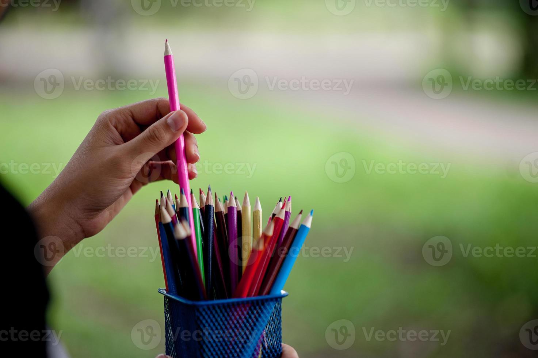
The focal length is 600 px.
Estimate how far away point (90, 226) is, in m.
0.559
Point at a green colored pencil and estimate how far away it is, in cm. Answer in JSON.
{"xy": [198, 233], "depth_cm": 41.0}
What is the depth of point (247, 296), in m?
0.399
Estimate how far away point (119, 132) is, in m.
0.544
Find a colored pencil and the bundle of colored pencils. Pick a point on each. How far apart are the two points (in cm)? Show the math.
Colored pencil: at (180, 140), depth ~ 47.8 cm
Bundle of colored pencils: at (226, 245), depth ~ 42.4 cm
Offset in the image plane ~ 8.8 cm
Depth offset = 47.8 - 42.4 = 5.4 cm
Straight-line distance = sqrt(offset in the image plane**2 + depth offset**2) = sqrt(8.8**2 + 5.4**2) = 10.3 cm
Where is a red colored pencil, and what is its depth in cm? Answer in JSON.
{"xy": [222, 239], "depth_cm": 42.6}
